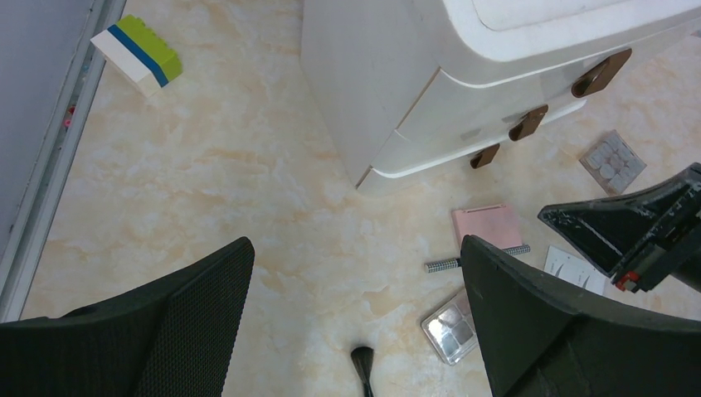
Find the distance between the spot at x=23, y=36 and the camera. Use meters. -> About 0.355 m
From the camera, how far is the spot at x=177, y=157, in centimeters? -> About 37.3 cm
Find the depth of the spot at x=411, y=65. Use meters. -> About 0.203 m
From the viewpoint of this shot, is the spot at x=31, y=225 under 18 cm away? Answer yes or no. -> No
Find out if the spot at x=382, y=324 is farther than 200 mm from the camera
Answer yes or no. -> Yes
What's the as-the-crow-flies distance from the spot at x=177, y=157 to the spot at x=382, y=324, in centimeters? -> About 27.3 cm
